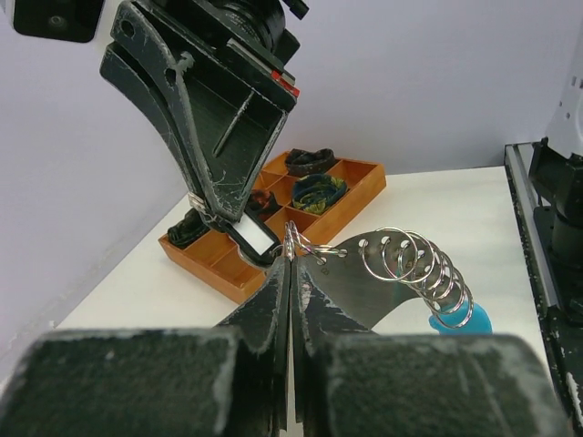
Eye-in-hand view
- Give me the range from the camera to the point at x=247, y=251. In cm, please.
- 17.0 cm.
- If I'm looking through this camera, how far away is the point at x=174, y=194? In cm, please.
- 89.8 cm.
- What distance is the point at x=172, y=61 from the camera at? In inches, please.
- 6.9 in.
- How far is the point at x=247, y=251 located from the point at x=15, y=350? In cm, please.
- 61.2 cm.
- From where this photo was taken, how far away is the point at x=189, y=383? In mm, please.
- 31 mm.
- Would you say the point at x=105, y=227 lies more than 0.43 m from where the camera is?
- Yes.
